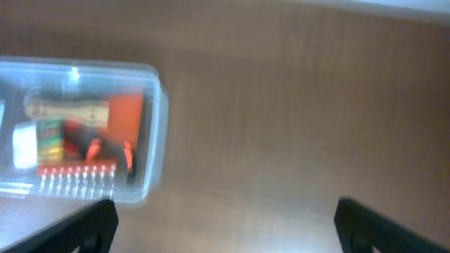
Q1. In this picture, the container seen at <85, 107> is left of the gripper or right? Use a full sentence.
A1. Aligning the TCP with the container seen at <85, 107> requires a shift to the left.

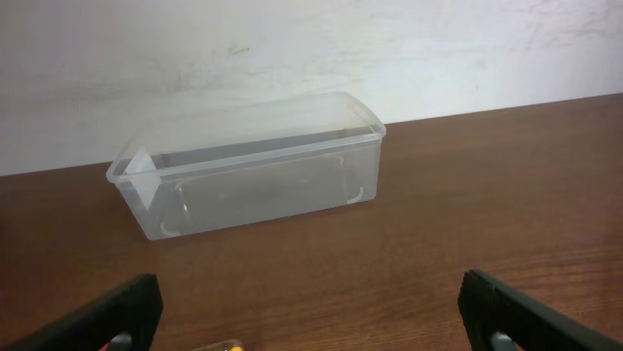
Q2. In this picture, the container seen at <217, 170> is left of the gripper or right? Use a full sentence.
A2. Aligning the TCP with the container seen at <217, 170> requires a shift to the left.

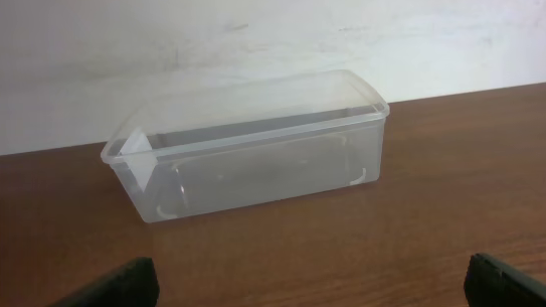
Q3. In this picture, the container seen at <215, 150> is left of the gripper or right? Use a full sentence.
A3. Aligning the TCP with the container seen at <215, 150> requires a shift to the left.

